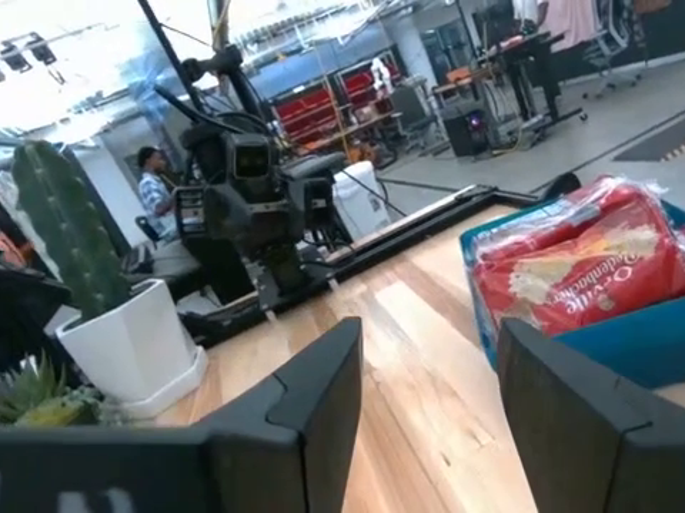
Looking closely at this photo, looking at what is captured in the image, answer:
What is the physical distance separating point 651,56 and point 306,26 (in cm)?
306.5

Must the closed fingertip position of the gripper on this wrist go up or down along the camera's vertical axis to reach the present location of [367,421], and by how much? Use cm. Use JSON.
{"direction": "down", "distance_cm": 11.9}

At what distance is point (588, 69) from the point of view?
3.921 meters

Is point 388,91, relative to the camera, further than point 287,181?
Yes

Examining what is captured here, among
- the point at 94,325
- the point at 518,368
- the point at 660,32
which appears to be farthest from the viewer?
the point at 660,32

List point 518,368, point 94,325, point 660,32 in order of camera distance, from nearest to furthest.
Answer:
point 518,368 → point 94,325 → point 660,32

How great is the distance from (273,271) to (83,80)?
4.074 m

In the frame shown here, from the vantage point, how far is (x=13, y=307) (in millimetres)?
639

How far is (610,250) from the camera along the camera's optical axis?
0.310m

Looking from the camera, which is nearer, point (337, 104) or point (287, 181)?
point (287, 181)

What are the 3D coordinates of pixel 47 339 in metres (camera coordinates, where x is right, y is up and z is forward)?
(-0.394, -0.112, 0.654)

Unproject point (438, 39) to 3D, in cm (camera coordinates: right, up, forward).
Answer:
(92.3, 207.5, 435.5)

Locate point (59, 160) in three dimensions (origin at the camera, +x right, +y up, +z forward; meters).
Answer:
(-0.340, 0.116, 0.588)

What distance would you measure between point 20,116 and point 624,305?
15.291ft

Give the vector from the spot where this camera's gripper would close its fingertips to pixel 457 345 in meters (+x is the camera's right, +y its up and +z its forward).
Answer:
(0.090, -0.066, 0.325)

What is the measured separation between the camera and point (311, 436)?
66 millimetres

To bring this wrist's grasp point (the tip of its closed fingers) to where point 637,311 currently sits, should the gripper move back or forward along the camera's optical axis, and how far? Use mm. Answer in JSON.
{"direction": "forward", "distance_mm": 154}

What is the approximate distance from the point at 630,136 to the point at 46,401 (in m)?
3.477

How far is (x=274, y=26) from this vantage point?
433.4 centimetres

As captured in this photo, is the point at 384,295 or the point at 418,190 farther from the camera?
the point at 418,190

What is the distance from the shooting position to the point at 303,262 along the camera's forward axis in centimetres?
72.7

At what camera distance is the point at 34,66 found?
3.846 meters

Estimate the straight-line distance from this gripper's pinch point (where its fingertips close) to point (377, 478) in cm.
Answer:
25.7

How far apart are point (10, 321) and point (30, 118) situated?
4.042 m

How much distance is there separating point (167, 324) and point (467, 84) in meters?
3.963

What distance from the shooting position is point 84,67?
12.924ft

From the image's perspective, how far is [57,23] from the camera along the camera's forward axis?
3.823m
